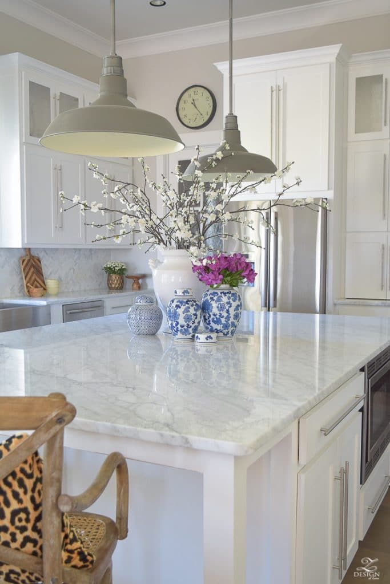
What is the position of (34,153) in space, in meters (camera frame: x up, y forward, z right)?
(1.03, 4.16, -1.18)

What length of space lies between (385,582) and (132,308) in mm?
1469

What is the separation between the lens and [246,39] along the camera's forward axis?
492 cm

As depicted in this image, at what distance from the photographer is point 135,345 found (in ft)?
7.23

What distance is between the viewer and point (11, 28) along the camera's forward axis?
4.36 m

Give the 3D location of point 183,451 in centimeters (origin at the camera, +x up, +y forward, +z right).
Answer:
(-34, 119, -3)

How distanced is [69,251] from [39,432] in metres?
4.28

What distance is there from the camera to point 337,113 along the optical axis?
4.19 metres

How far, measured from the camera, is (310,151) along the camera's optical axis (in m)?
4.22

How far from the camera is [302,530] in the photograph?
1.50m

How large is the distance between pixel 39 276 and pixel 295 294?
205 cm

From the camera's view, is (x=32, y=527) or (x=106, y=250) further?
(x=106, y=250)

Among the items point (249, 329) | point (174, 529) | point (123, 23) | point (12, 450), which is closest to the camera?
point (12, 450)

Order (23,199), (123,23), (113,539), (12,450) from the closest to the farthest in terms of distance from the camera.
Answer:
(12,450)
(113,539)
(23,199)
(123,23)

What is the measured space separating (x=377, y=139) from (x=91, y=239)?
8.05ft

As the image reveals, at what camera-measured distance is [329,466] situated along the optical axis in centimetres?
173

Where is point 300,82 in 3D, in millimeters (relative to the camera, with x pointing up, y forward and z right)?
(1574, 4238, 794)

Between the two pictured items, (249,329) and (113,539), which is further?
(249,329)

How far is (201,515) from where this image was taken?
1531mm

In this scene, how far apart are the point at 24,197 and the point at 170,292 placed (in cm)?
213

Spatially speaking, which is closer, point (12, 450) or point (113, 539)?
point (12, 450)

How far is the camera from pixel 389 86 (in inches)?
164

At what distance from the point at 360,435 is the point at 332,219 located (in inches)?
93.9
